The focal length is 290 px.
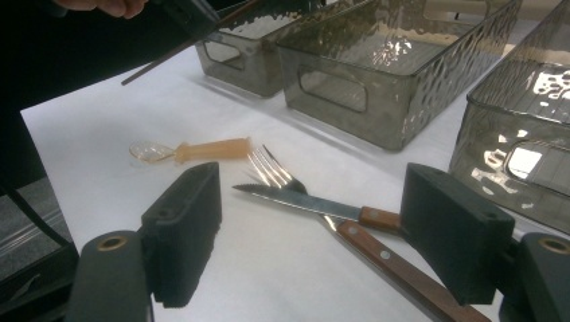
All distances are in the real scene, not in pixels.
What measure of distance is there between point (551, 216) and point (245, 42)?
1.032 feet

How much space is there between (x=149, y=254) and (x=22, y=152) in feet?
4.382

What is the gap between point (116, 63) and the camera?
908 millimetres

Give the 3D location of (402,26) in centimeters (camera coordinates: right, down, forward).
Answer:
(18.3, -21.0, 45.1)

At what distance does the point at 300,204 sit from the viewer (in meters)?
0.229

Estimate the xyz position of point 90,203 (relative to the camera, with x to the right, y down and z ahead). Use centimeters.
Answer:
(-18.1, 4.0, 27.2)

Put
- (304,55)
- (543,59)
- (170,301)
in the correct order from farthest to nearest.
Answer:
(543,59), (304,55), (170,301)

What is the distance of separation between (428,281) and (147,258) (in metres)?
0.162

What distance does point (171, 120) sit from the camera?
0.367 m

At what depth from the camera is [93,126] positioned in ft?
1.240

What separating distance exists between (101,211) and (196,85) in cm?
23.4

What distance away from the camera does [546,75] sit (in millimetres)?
327

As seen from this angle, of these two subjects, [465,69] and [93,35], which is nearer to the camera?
[465,69]

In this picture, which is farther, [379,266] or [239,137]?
[239,137]

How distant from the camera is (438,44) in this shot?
42.4 cm

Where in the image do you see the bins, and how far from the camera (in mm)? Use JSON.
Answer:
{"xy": [375, 74], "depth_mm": 230}

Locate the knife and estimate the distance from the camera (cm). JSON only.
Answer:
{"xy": [305, 201], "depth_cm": 23.0}

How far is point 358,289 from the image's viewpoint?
181 millimetres

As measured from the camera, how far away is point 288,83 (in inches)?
12.78
